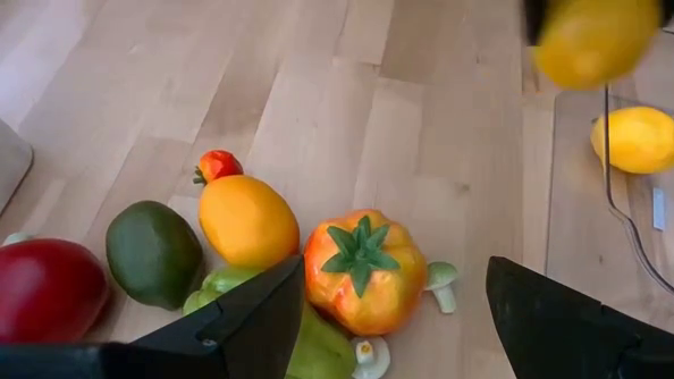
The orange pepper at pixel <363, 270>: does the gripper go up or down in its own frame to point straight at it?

Down

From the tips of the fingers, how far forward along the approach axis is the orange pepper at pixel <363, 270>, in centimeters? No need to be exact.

9 cm

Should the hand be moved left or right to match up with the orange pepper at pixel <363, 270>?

Left

